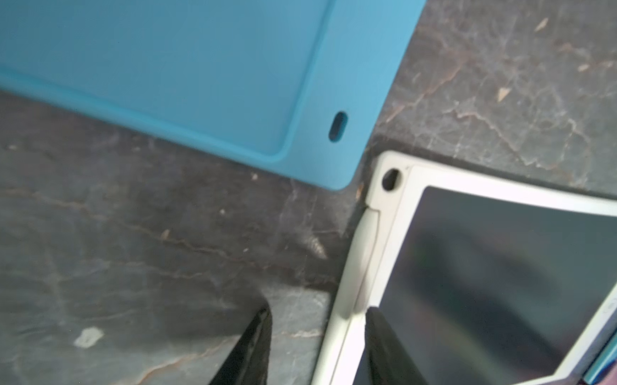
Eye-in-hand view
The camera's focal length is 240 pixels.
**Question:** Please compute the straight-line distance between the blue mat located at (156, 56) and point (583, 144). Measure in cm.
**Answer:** 16.4 cm

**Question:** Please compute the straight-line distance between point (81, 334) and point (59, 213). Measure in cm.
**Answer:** 4.9 cm

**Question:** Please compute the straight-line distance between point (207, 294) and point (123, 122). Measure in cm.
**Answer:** 6.5 cm

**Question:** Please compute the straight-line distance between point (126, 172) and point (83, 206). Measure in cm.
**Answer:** 1.7 cm

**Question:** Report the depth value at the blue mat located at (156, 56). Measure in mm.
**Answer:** 59 mm

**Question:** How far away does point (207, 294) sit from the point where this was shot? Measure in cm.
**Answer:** 9.6 cm

